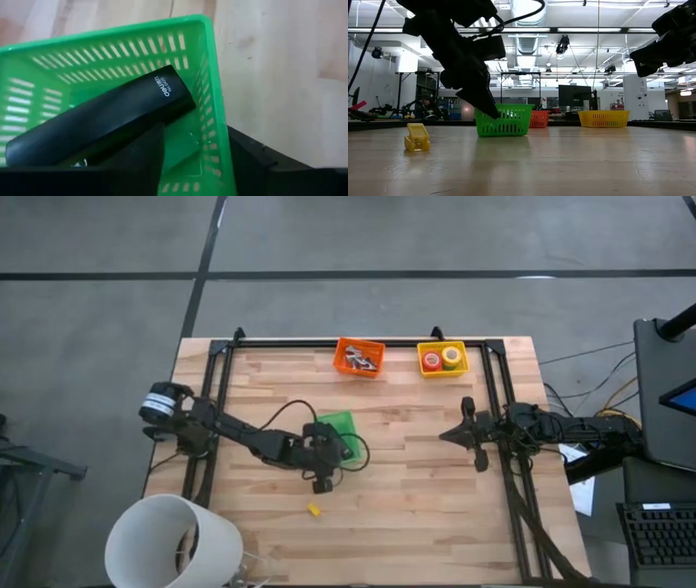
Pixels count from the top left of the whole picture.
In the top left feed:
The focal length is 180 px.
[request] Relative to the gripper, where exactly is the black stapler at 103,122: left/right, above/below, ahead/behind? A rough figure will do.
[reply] Left: 2 in, up: 0 in, back: 0 in
